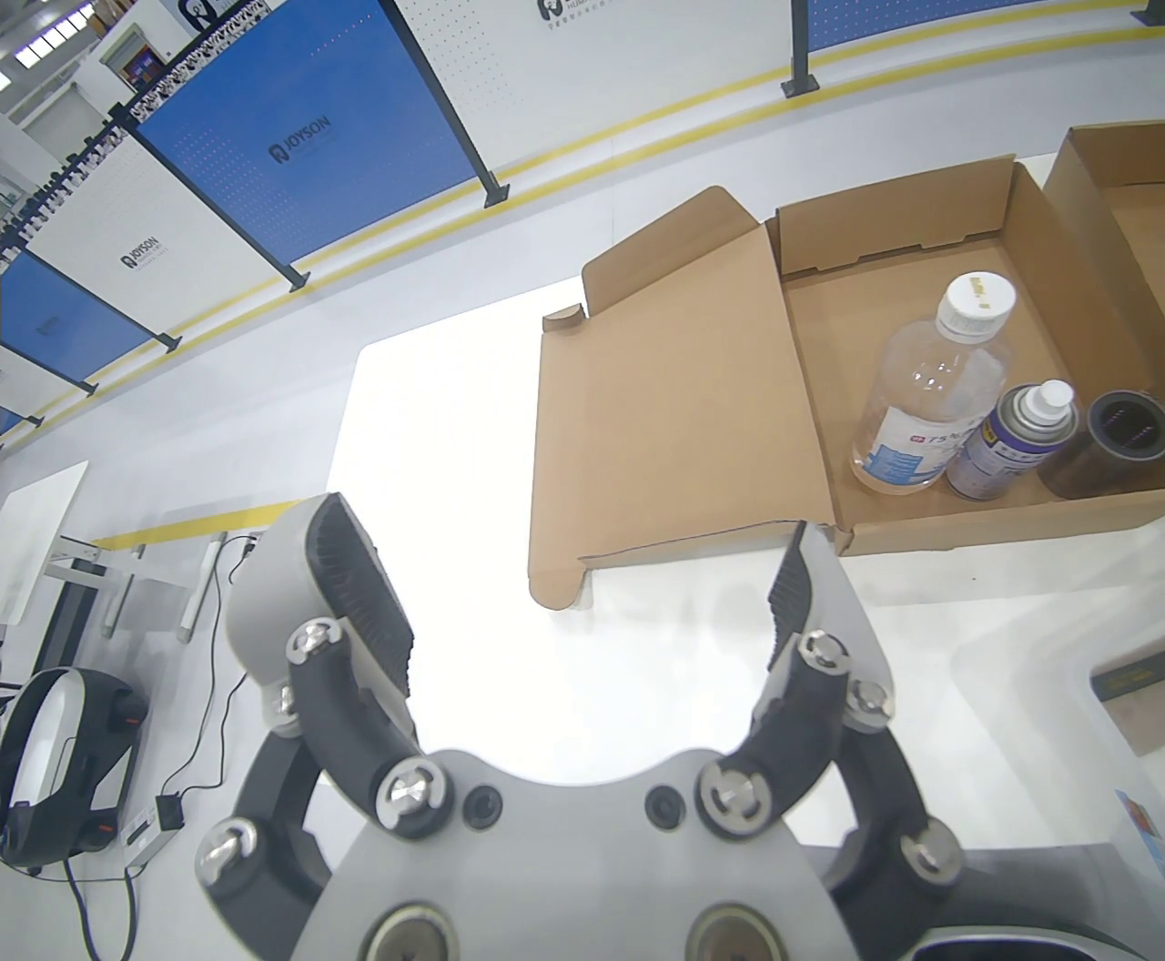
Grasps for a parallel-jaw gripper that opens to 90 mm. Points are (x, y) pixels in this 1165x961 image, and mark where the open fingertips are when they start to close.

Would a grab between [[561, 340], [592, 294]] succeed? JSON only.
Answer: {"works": false, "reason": "blocked"}

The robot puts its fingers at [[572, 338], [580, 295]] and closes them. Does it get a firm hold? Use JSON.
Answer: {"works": true}

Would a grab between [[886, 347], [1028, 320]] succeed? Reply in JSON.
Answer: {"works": true}

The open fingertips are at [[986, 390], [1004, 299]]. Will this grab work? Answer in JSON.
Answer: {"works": true}

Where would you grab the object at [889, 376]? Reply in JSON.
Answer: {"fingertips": [[902, 324], [1020, 354]]}

